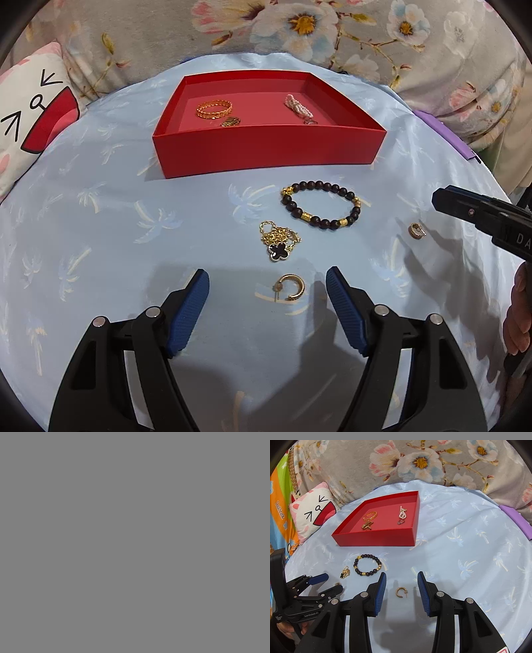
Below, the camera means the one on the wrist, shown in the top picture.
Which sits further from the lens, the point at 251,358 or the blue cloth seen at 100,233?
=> The blue cloth seen at 100,233
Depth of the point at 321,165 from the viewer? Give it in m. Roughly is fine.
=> About 0.21m
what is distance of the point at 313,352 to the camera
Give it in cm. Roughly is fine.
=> About 10cm
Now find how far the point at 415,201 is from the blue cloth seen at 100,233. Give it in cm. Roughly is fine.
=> About 32cm
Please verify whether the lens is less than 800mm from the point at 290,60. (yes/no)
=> Yes
